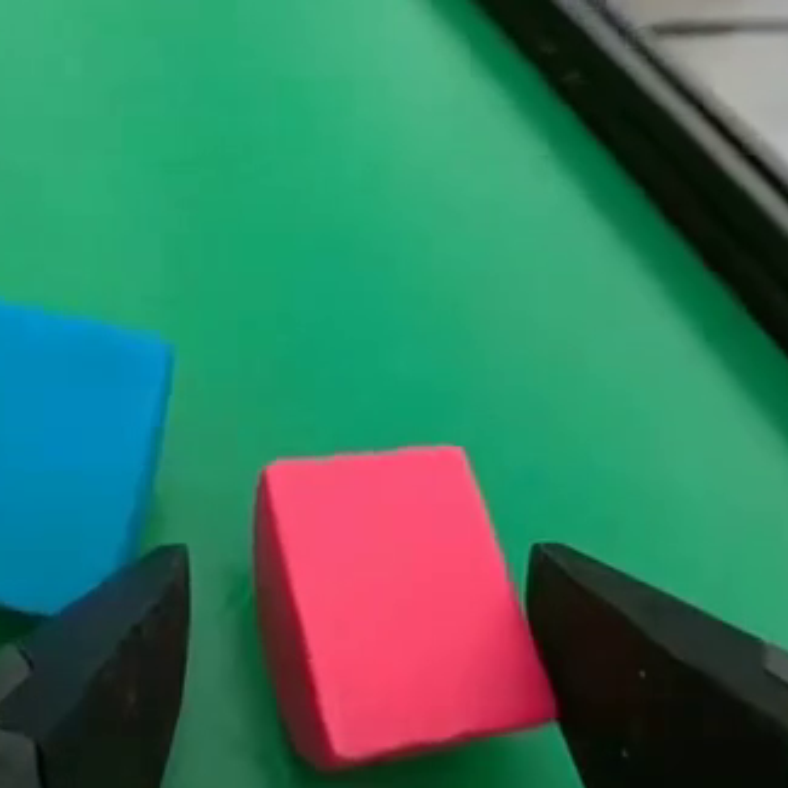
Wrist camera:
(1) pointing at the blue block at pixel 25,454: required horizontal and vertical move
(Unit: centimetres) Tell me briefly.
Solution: Approximately 4.3 centimeters to the left and 2.0 centimeters up.
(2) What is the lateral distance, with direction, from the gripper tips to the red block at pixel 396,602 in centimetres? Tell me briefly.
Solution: 0.3 centimeters to the right or so.
